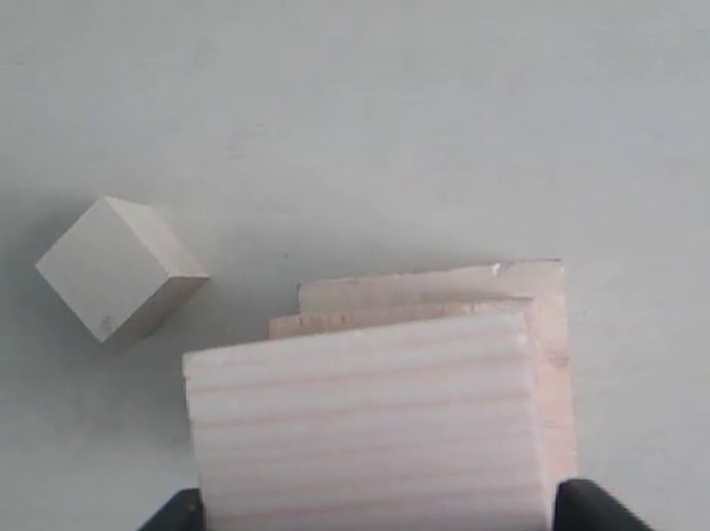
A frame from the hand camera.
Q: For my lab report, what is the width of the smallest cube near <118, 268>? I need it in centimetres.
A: 5.0 cm
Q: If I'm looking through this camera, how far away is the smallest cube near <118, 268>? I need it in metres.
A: 0.284 m
